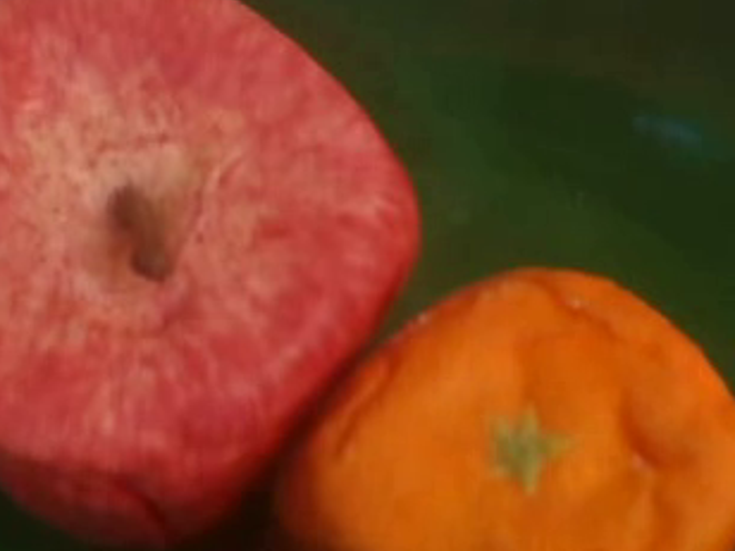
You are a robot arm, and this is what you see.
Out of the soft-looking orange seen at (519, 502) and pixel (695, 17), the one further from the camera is pixel (695, 17).
